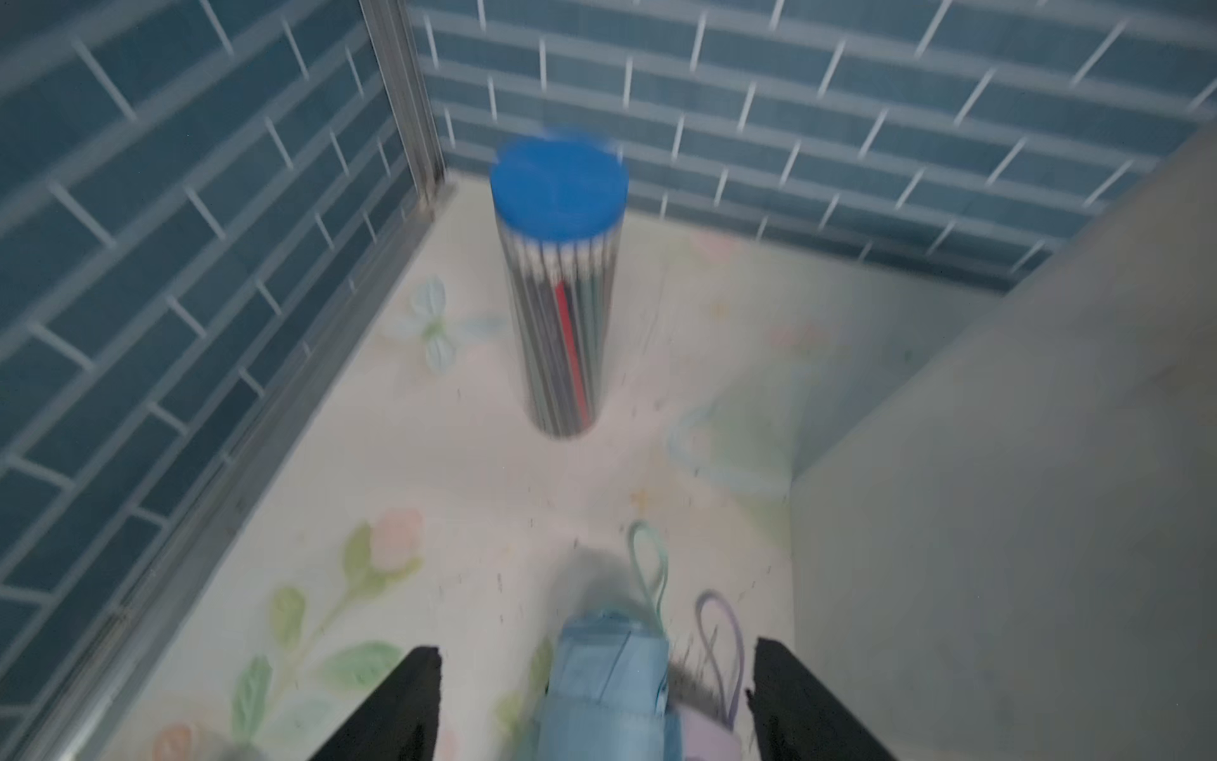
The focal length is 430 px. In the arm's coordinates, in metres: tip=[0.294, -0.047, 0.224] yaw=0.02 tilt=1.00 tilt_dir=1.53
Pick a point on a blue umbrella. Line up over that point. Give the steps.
Blue umbrella: pixel (606, 684)
Going straight down, the gripper lands at: (568, 664)
Gap right in the image ≈ 0.021 m
Gap up in the image ≈ -0.009 m
Image right, in the arm's axes = (cos(yaw), sin(yaw)) = (cos(0.02), sin(0.02)) = (1.000, 0.020)
Image up, in the arm's axes = (-sin(yaw), cos(yaw)) = (-0.020, 1.000)
Move = gap right · image right + gap up · image up = 0.021 · (1.000, 0.020) + (-0.009) · (-0.020, 1.000) = (0.021, -0.009) m
New position = tip + move = (0.294, -0.047) + (0.021, -0.009) = (0.315, -0.056) m
Distance to move = √(0.021² + (-0.009)²) = 0.023 m
Lined up before moving (within 0.02 m)? 0.023 ≥ 0.02, so no
